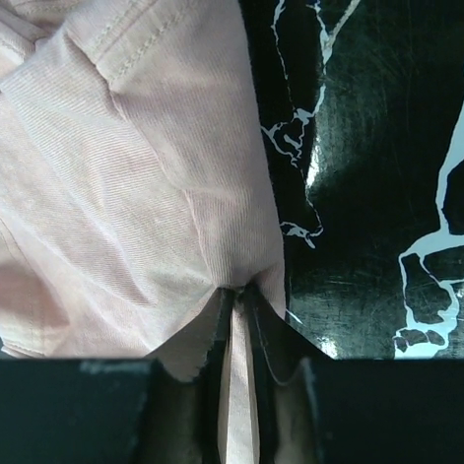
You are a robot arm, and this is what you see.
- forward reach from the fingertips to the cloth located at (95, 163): 1.4 centimeters.
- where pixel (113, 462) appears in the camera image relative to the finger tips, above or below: Below.
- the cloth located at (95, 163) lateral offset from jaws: Left 4.4 centimeters.
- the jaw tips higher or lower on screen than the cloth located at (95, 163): Lower.
